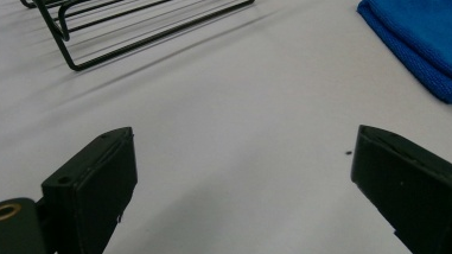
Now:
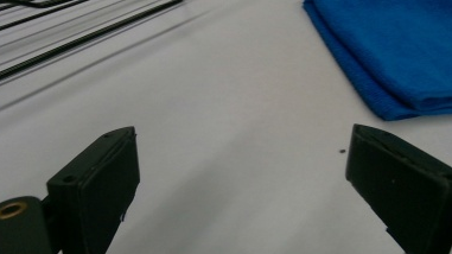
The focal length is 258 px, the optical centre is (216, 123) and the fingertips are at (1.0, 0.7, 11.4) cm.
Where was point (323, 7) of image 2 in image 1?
[379, 9]
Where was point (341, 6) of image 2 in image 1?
[395, 9]
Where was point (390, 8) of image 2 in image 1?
[441, 12]
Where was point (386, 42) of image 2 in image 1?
[441, 38]
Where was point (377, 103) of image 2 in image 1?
[440, 88]
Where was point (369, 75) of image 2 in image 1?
[430, 64]
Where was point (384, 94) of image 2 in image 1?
[447, 79]
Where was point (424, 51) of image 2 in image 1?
out of view
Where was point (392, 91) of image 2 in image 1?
out of view
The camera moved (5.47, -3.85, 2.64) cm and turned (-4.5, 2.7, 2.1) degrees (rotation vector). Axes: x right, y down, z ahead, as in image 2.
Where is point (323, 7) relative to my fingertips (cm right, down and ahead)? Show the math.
Match in image 1: (379, 9)
Lens distortion: small
Without the rotation = (379, 9) rotated by (4.5, -2.7, -2.1) degrees = (364, -18)
Parallax in x = 364 - 323 = 41 px
Pixels from centre = 364 - 216 = 148 px
Depth = (focal length * move right - pixels from centre * move ahead) / parallax = (258 * 5.47 - 148 * 2.64) / 41 = (1411.26 - 390.72) / 41 = 1020.54 / 41 = 24.9 cm
Right of the camera = (x - centre x) * depth / focal length = (323 - 216) * 24.9 / 258 = 10.3 cm
Down from the camera = (y - centre y) * depth / focal length = (7 - 123) * 24.9 / 258 = -11.2 cm
Offset = (right, down, depth) - fingertips = (10.3, -11.2, 24.9) - (1.0, 0.7, 11.4) = (9.3, -11.9, 13.5) cm
Between the fingers? no
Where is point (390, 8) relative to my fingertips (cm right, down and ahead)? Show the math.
Match in image 1: (441, 12)
Lens distortion: small
Without the rotation = (441, 12) rotated by (4.5, -2.7, -2.1) degrees = (424, -16)
Parallax in x = 424 - 390 = 34 px
Pixels from centre = 424 - 216 = 208 px
Depth = (focal length * move right - pixels from centre * move ahead) / parallax = (258 * 5.47 - 208 * 2.64) / 34 = (1411.26 - 549.12) / 34 = 862.14 / 34 = 25.4 cm
Right of the camera ~ 17.4 cm
Down from the camera ~ -11.4 cm
Offset = (right, down, depth) - fingertips = (17.4, -11.4, 25.4) - (1.0, 0.7, 11.4) = (16.4, -12.1, 14.0) cm
Between the fingers? no
